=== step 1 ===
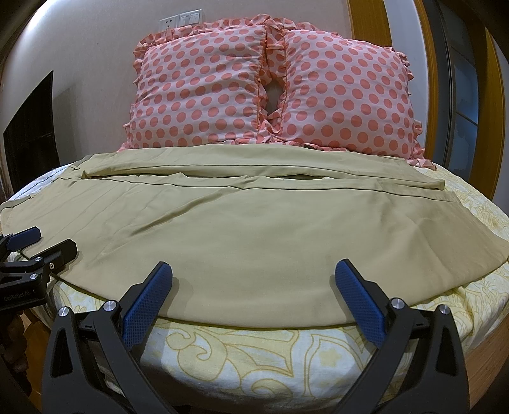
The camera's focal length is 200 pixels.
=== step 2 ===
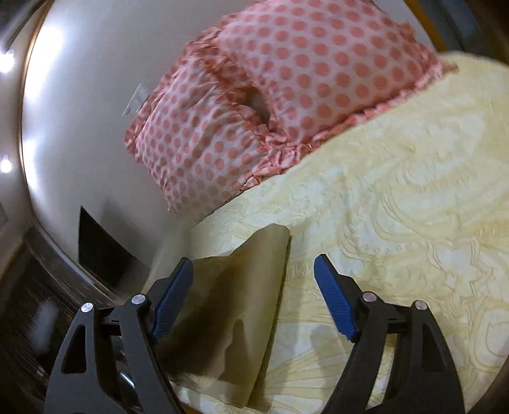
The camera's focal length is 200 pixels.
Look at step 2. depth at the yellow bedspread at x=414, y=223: 11.8 cm
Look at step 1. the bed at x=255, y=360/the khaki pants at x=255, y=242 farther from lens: The khaki pants
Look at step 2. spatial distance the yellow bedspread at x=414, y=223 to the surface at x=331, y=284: 9.7 cm
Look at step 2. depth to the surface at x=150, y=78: 50.0 cm
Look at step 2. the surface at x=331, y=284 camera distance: 8.8 cm
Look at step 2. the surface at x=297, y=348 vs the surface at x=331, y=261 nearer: The surface at x=297, y=348
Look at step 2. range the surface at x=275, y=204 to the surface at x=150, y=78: 61.7 cm
